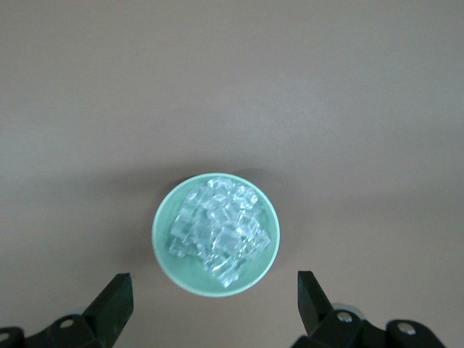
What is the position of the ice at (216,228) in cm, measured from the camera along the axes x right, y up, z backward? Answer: -1.9, -6.0, -31.5
